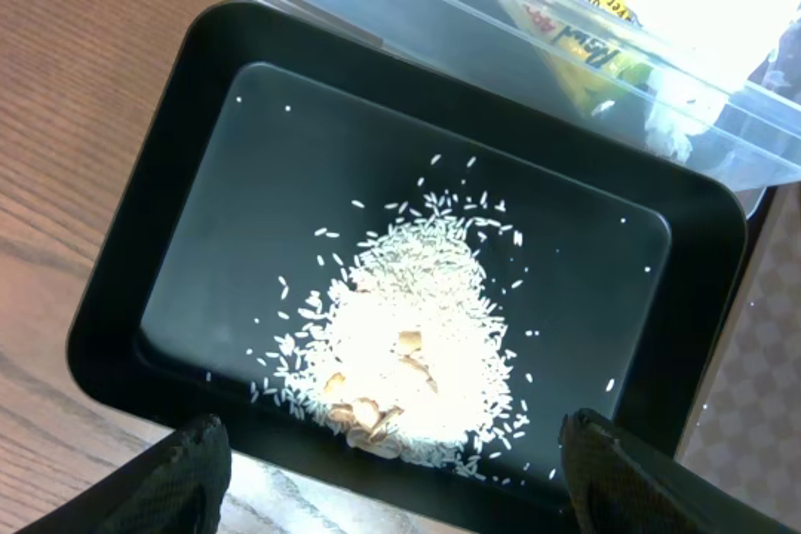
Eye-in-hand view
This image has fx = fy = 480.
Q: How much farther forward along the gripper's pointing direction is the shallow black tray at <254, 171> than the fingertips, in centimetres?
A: 17.1 cm in the pointing direction.
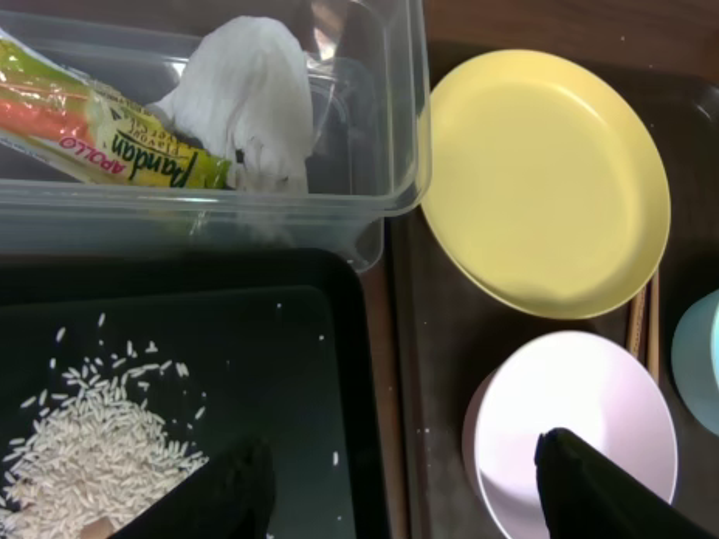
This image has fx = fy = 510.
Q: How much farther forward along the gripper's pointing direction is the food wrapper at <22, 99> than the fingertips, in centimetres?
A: 18.0 cm in the pointing direction.
